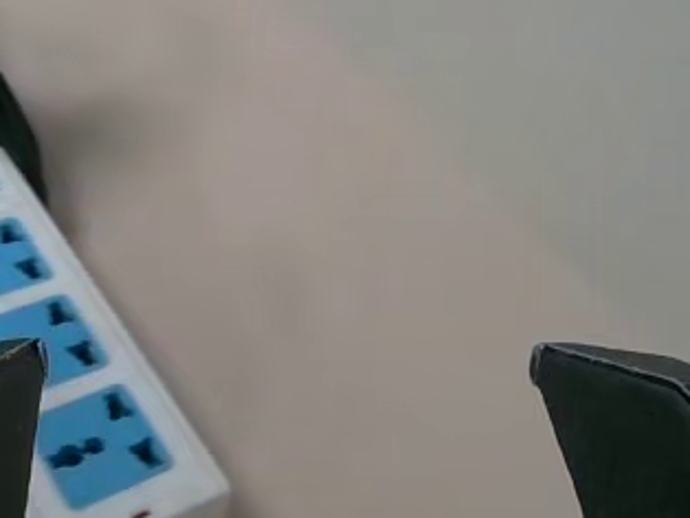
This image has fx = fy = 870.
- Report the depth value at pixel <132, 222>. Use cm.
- About 34.8 centimeters.
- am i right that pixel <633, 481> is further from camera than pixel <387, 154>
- no
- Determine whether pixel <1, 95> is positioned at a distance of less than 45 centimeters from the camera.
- yes
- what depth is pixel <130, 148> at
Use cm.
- Approximately 37.5 centimeters.
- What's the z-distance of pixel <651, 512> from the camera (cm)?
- About 8.4 centimeters from the camera.
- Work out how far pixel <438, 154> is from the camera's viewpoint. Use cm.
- 42.9 centimeters, roughly.
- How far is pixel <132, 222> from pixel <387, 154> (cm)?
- 13.3 centimeters or so.
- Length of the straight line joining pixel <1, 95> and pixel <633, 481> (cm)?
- approx 30.5 centimeters
